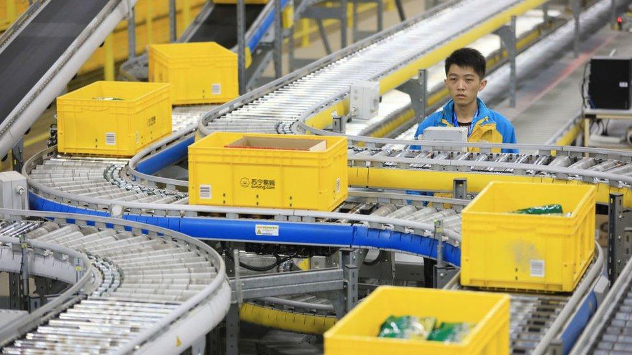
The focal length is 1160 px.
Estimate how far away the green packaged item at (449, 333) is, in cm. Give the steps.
Opposite edges: (429, 333), (468, 333)
Physical size: about 13.5 cm
Apparent size = 468 - 429 = 39 px
Distance from the camera = focal length * physical size / apparent size = 1160 * 13.5 / 39 = 401.5 cm
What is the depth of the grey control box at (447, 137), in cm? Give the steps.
Opposite edges: (421, 137), (467, 139)
Physical size: about 29.2 cm
Apparent size = sqrt((467 - 421)^2 + (139 - 137)^2) = 46 px
Distance from the camera = focal length * physical size / apparent size = 1160 * 29.2 / 46 = 736.3 cm
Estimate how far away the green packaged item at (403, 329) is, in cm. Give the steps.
Opposite edges: (380, 325), (434, 328)
Physical size: about 19.2 cm
Apparent size = sqrt((434 - 380)^2 + (328 - 325)^2) = 54 px
Distance from the camera = focal length * physical size / apparent size = 1160 * 19.2 / 54 = 412.4 cm
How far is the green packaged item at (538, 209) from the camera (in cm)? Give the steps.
Opposite edges: (513, 211), (563, 210)
Physical size: about 23.6 cm
Apparent size = sqrt((563 - 513)^2 + (211 - 210)^2) = 50 px
Distance from the camera = focal length * physical size / apparent size = 1160 * 23.6 / 50 = 547.5 cm
